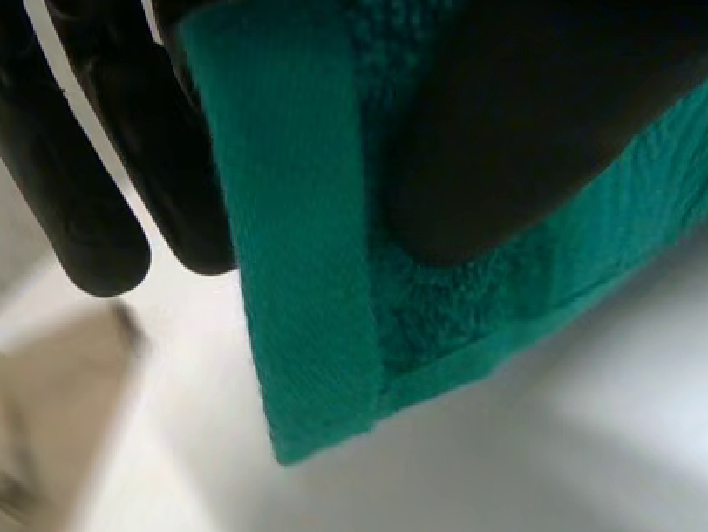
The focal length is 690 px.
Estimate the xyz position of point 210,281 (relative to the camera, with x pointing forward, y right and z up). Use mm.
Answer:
(324, -69, -8)

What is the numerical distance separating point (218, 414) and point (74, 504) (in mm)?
70

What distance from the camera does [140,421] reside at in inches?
10.66

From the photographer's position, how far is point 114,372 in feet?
0.975

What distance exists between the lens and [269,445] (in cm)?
22.0

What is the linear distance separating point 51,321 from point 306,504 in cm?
31.4

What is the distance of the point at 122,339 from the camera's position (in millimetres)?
298

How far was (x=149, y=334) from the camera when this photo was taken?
319mm

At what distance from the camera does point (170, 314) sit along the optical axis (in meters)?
0.322

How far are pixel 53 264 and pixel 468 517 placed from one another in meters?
0.484

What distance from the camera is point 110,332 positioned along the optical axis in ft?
0.976

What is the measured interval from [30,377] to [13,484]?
0.102 meters

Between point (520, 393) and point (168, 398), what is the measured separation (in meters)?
0.151

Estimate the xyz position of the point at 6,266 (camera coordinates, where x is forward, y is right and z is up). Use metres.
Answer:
(0.550, -0.293, 0.000)

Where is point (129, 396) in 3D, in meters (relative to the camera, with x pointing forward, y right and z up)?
(0.287, -0.097, -0.057)

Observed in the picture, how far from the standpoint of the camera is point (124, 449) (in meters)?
0.263

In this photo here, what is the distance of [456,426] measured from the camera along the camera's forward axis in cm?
18.4
